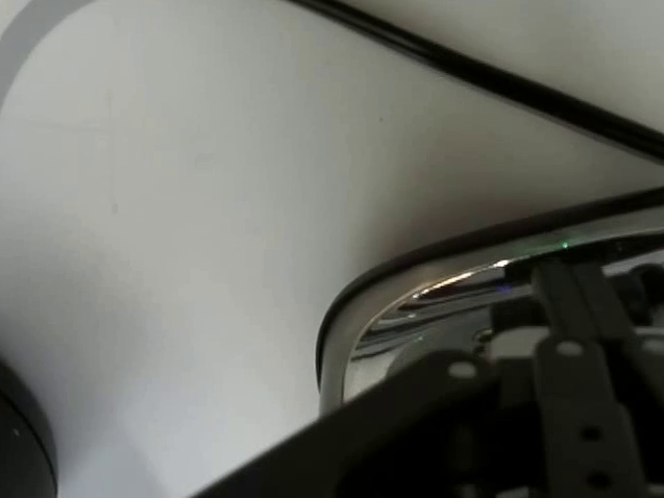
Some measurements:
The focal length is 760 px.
Of point column 177, row 307 and the dark round knob at column 656, row 283, the one nearer the lens is the dark round knob at column 656, row 283.
The depth of point column 4, row 80 is 250 millimeters.
In camera coordinates, point column 125, row 474 has a depth of 340 millimeters.
Point column 444, row 14 lies at roughly 219 millimeters from the camera.
Measured from the camera, the closer of point column 167, row 487 and point column 598, row 488 is point column 598, row 488.
